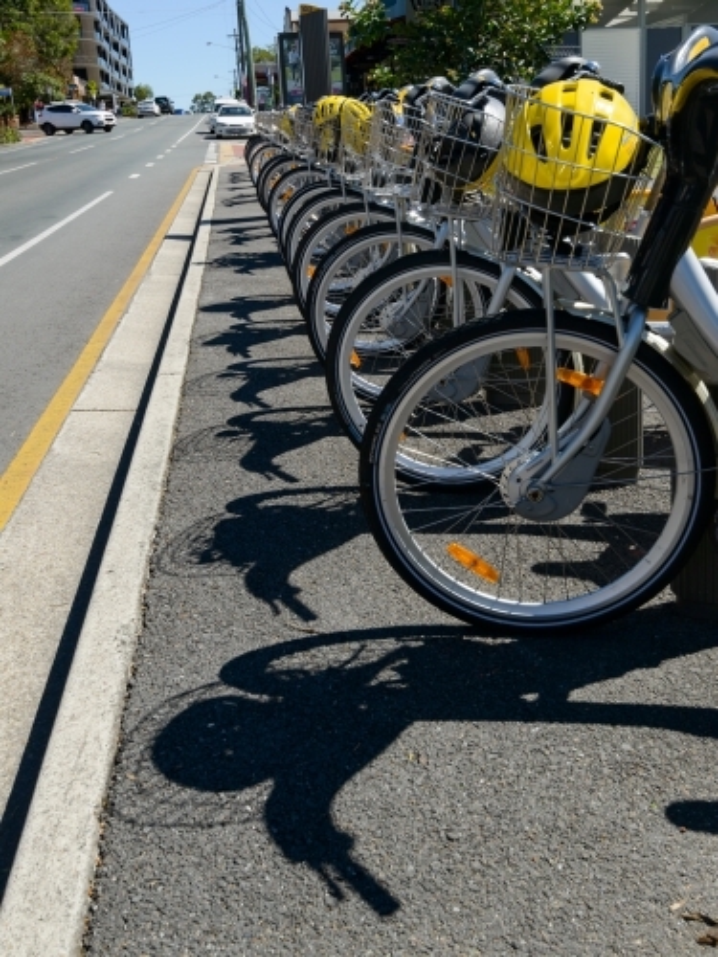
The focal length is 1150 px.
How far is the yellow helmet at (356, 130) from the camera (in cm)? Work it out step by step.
Endpoints: (359, 100), (351, 152)
Physical size ~ 31.0 cm
Size in the image = sqrt((359 - 351)**2 + (152 - 100)**2) = 53 px
Depth = focal length * physical size / size in the image = 1150 * 31.0 / 53 = 672.6 cm
